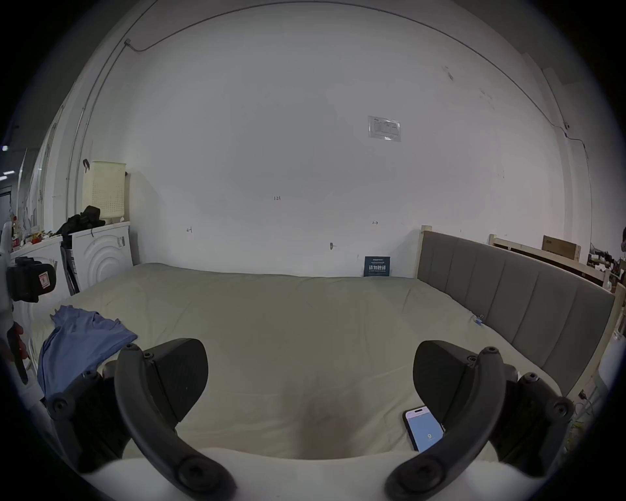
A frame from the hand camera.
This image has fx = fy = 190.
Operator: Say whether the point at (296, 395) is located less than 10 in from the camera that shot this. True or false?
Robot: false
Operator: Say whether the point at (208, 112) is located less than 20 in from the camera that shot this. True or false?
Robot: false
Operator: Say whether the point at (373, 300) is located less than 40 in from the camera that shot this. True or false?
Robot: true
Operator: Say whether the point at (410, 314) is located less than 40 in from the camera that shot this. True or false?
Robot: true
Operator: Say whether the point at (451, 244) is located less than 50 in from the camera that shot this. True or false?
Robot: true
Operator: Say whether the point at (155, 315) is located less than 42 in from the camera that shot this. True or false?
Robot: true
